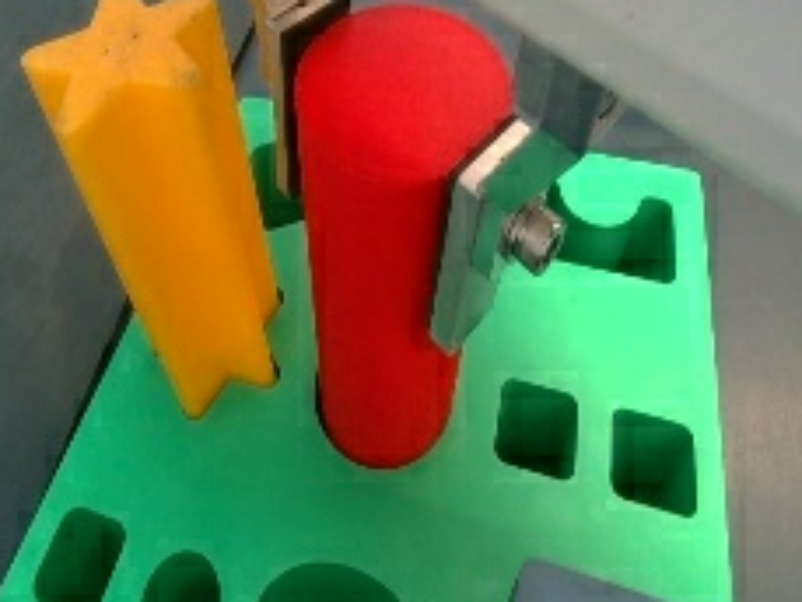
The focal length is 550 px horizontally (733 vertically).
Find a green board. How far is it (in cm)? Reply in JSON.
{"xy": [586, 432], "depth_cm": 19.3}
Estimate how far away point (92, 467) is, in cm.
20.5
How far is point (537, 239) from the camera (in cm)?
10.5
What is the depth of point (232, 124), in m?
0.175
